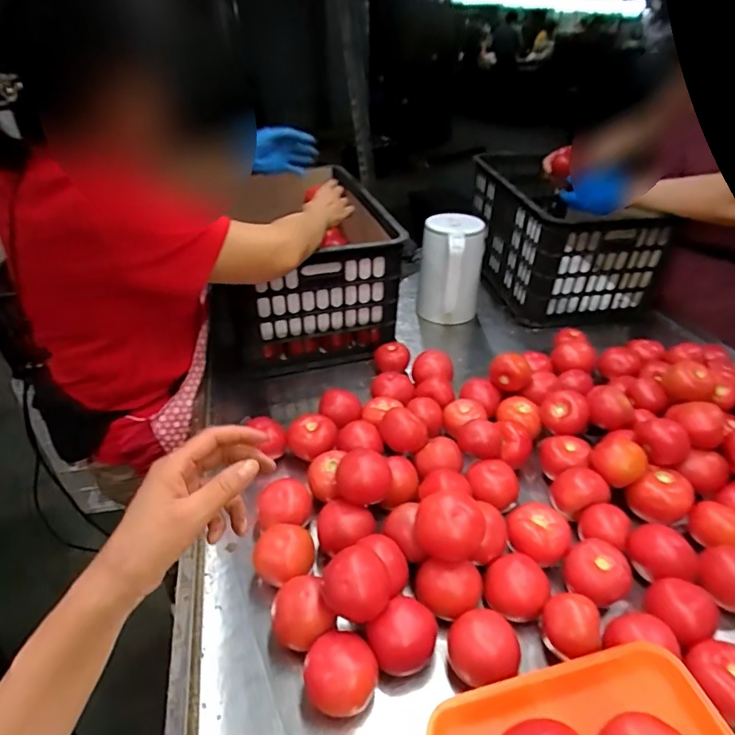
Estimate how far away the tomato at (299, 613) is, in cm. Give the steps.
Edges: (303, 575), (303, 653)
Real span ≈ 8.7 cm
Apparent span = 653 - 575 = 78 px
Focal length ≈ 490 px
Distance from the camera = focal length * real span / apparent span = 490 * 8.7 / 78 = 54.7 cm
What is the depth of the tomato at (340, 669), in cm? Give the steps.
Edges: (339, 631), (339, 719)
Real span ≈ 9.0 cm
Apparent span = 719 - 631 = 88 px
Distance from the camera = focal length * real span / apparent span = 490 * 9.0 / 88 = 50.1 cm
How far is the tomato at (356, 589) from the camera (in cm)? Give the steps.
Edges: (356, 544), (356, 623)
Real span ≈ 8.4 cm
Apparent span = 623 - 544 = 79 px
Distance from the camera = focal length * real span / apparent span = 490 * 8.4 / 79 = 52.1 cm
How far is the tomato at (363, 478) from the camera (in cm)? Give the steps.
Edges: (364, 449), (364, 507)
Real span ≈ 7.7 cm
Apparent span = 507 - 449 = 58 px
Distance from the camera = focal length * real span / apparent span = 490 * 7.7 / 58 = 65.1 cm
